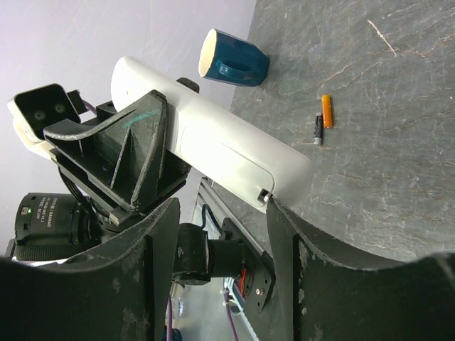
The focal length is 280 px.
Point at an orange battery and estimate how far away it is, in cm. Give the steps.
Position in the image: (328, 120)
Edges: (325, 94), (328, 127)
Span in pixels = √((328 − 325)² + (127 − 94)²) = 33 px
Actual span ≈ 4.3 cm
Depth = focal length × actual span ÷ span in pixels = 280 × 4.3 ÷ 33 = 36.5 cm
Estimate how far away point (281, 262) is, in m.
0.111
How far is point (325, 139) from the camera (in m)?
0.349
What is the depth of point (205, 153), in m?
0.159
